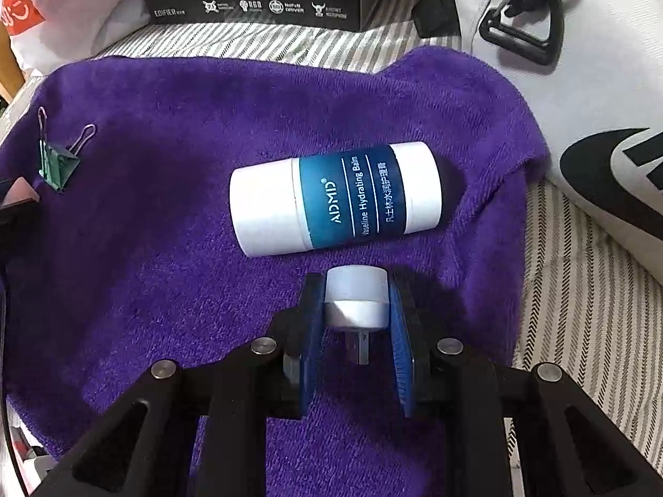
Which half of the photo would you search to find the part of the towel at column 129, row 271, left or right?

left

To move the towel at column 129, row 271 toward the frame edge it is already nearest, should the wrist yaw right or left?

right

